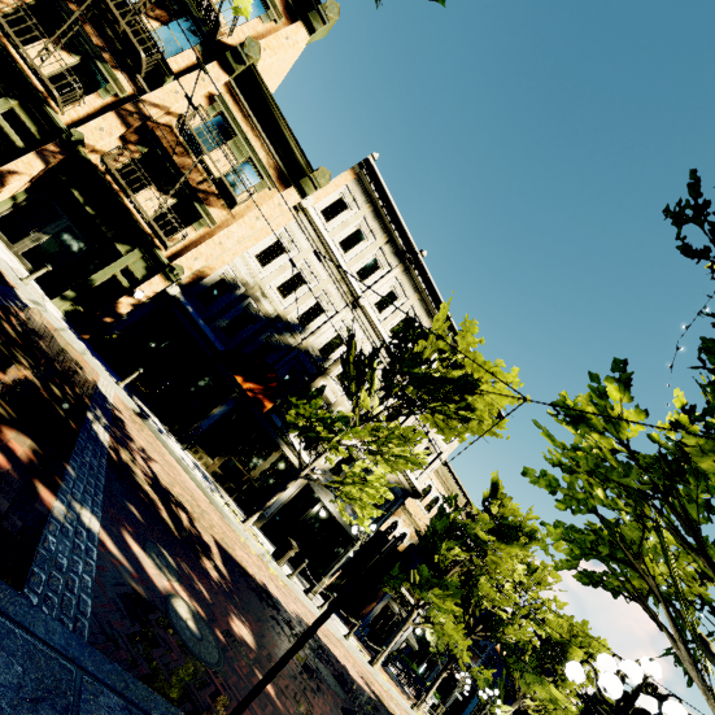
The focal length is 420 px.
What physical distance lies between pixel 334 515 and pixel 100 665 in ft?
61.4

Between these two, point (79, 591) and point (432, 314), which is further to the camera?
point (432, 314)

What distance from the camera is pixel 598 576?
25.0ft

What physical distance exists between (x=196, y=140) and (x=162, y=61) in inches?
98.6

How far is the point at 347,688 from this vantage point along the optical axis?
9.97 meters

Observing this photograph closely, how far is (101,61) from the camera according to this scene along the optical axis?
13.8 meters

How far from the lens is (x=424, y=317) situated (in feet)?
73.1

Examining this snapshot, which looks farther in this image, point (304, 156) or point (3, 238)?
point (304, 156)

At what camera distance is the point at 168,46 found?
49.2ft

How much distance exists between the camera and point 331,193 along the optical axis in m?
19.1

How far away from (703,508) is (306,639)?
16.8 ft

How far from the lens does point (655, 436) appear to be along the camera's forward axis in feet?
16.6

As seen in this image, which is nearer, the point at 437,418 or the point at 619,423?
the point at 619,423

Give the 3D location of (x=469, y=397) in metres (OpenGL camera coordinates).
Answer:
(3.90, -1.43, -14.80)

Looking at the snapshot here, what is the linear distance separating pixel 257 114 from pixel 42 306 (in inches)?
428

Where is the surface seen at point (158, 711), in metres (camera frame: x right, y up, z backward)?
(-1.37, -2.43, -2.74)

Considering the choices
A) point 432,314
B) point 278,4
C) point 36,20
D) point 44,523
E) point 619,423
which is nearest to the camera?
point 44,523

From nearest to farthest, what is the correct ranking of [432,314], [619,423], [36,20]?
[619,423]
[36,20]
[432,314]

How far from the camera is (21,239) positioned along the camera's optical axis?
13.9 meters

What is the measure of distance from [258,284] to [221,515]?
9381 millimetres

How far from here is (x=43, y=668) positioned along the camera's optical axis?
2170 mm

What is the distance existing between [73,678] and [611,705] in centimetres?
609

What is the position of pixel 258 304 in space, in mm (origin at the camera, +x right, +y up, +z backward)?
(-4270, 2275, -17710)
